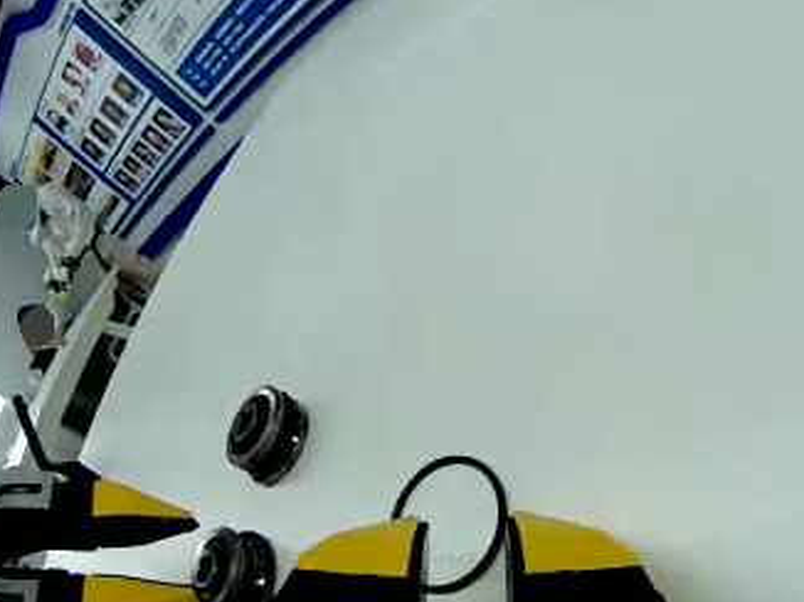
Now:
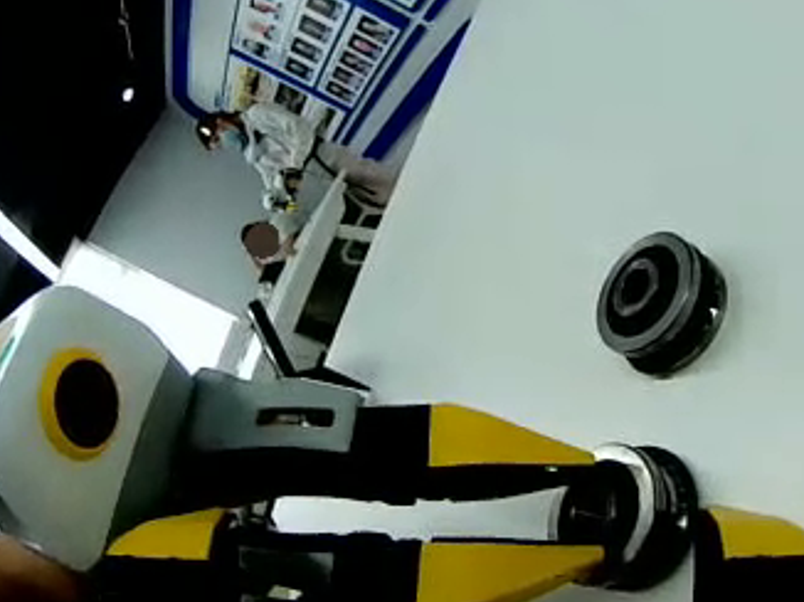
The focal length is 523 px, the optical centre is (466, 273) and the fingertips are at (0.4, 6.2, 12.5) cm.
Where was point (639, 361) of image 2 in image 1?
[250, 473]
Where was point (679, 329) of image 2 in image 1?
[265, 453]
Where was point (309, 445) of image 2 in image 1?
[27, 505]
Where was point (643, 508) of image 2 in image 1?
[232, 571]
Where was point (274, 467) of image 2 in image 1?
[8, 522]
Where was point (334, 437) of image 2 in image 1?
[41, 500]
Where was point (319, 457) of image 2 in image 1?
[32, 513]
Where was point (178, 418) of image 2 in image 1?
out of view
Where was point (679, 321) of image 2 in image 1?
[265, 447]
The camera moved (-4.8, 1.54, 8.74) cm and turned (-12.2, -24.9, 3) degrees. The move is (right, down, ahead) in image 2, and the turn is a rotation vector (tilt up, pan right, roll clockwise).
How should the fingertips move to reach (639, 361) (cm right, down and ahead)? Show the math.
In image 1: (250, 473)
Lens distortion: too large to triangulate
Depth by eye ≈ 15.8 cm
Right of the camera ≈ 5.5 cm
Down from the camera ≈ 2.8 cm
Offset = (right, down, depth) − fingertips = (5.5, 2.8, 15.8) − (0.4, 6.2, 12.5) = (5.1, -3.4, 3.3) cm
Between the fingers? no
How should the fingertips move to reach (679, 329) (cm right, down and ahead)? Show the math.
In image 1: (265, 453)
Lens distortion: too large to triangulate
Depth by eye ≈ 14.1 cm
Right of the camera ≈ 6.1 cm
Down from the camera ≈ 1.6 cm
Offset = (right, down, depth) − fingertips = (6.1, 1.6, 14.1) − (0.4, 6.2, 12.5) = (5.7, -4.6, 1.6) cm
Between the fingers? no
